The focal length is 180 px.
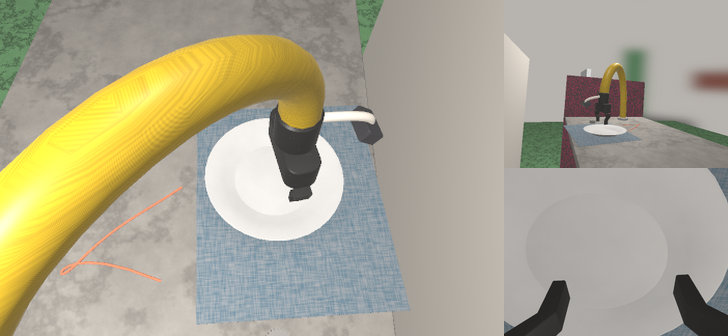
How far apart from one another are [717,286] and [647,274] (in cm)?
7.3

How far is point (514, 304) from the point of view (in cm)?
20.8

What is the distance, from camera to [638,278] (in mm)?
206

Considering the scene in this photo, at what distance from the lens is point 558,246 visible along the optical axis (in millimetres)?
181

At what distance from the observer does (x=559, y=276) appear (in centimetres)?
20.3

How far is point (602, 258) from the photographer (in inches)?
7.47

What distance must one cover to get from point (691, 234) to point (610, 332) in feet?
0.531

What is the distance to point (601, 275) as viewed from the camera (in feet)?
0.666

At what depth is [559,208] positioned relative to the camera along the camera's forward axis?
0.159 metres

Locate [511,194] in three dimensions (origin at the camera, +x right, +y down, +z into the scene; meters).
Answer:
(-0.082, -0.045, 0.143)

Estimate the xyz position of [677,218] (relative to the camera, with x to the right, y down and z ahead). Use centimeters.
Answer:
(5.5, -2.9, 16.0)

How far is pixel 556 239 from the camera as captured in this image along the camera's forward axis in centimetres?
17.6

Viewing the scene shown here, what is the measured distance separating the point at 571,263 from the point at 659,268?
0.094 meters

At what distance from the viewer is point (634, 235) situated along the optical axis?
0.175m

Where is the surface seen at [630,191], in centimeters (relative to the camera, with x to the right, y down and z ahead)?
(1.2, -5.0, 14.8)
